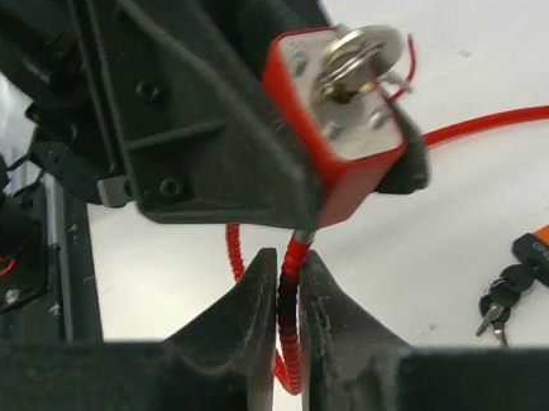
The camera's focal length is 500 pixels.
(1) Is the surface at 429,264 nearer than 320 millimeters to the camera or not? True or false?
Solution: False.
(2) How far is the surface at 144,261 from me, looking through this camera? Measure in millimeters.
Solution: 523 millimeters.
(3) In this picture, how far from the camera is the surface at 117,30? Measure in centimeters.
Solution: 13.7 centimeters.
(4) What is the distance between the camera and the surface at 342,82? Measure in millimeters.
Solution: 92 millimeters.
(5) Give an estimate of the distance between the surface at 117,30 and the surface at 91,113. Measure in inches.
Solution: 5.4 inches.
